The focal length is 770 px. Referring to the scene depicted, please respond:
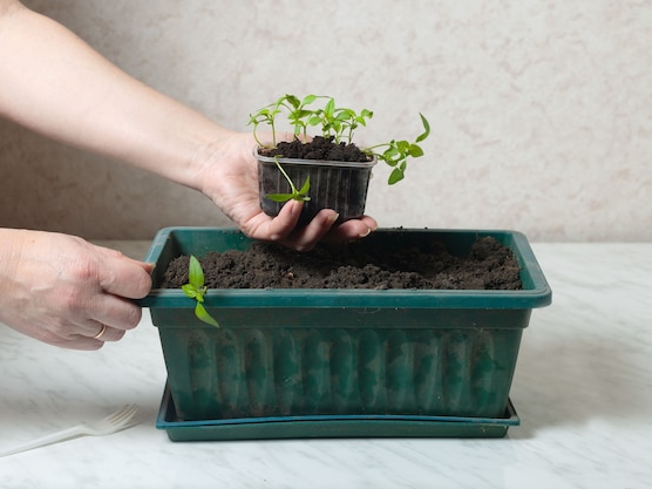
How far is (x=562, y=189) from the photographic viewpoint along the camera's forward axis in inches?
59.1

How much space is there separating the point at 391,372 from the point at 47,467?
40cm

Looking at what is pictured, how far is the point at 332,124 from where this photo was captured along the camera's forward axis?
36.4 inches

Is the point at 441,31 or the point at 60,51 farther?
the point at 441,31

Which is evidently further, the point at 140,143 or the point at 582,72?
the point at 582,72

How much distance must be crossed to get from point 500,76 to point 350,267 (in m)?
0.69

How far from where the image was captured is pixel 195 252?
3.33 feet

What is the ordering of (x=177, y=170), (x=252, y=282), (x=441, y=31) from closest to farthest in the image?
(x=252, y=282), (x=177, y=170), (x=441, y=31)

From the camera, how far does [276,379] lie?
0.87 m

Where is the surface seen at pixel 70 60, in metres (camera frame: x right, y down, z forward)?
(-0.34, -0.24, 1.02)

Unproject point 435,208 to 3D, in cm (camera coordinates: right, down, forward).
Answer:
(22, -7, 152)

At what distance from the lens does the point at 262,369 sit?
87cm

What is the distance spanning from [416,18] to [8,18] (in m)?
0.69

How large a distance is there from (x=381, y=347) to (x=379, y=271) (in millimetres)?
94

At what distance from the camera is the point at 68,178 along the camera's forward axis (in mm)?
1504

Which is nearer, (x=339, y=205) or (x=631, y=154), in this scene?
(x=339, y=205)

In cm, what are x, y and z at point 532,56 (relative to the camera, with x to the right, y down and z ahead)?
(38, -35, 141)

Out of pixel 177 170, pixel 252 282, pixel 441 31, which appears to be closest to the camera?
pixel 252 282

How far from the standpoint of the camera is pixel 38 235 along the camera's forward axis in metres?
0.82

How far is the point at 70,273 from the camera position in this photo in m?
0.79

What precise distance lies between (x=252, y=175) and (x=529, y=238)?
0.72 meters

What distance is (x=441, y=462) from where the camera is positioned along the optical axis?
2.85ft

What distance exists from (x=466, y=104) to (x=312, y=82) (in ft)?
0.95
